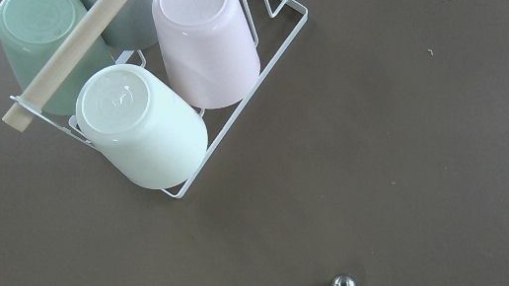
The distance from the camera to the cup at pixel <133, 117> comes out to 28.6 centimetres.
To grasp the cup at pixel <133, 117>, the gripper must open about 6.2 centimetres.
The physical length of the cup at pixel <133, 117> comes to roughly 9.9 centimetres.
